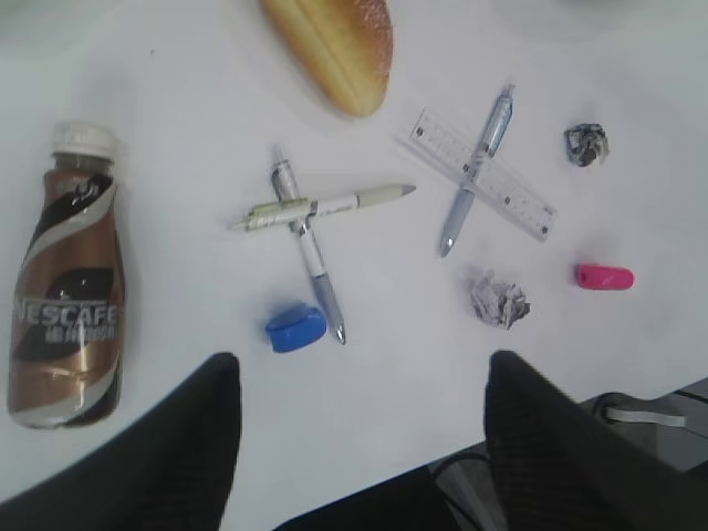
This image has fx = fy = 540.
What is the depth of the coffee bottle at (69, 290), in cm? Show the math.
Real size: about 16.4 cm
Opposite edges: (62, 425), (78, 122)
Size in the image = sqrt((78 - 62)^2 + (425 - 122)^2) = 303 px
Distance from the camera = focal length * real size / size in the image = 540 * 16.4 / 303 = 29.2 cm
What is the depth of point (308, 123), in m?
0.388
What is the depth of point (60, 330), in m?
0.290
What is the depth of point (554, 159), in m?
0.466
